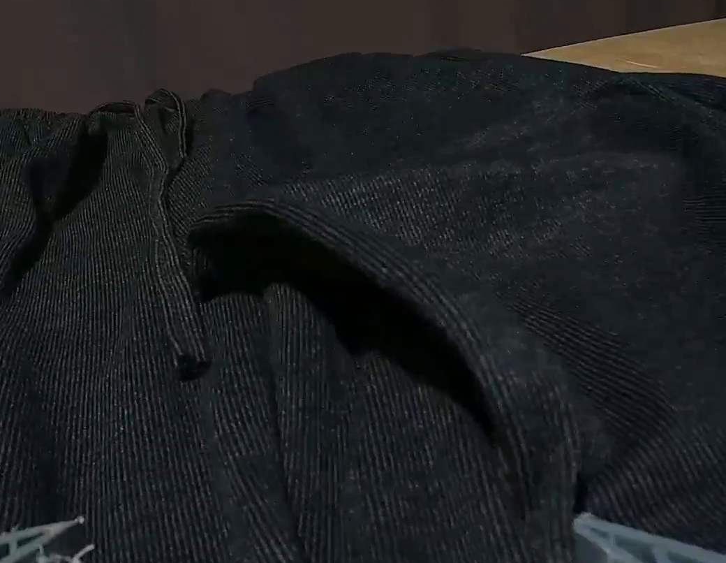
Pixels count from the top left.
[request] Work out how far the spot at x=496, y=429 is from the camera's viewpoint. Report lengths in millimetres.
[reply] 138 millimetres
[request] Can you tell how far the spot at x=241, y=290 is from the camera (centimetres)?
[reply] 20.3 centimetres
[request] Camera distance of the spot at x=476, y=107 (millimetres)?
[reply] 327 millimetres
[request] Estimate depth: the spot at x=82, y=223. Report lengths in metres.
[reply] 0.288 metres
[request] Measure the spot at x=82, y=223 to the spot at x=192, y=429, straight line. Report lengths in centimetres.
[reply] 16.4 centimetres
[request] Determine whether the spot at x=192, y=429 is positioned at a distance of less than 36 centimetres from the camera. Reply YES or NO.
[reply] YES
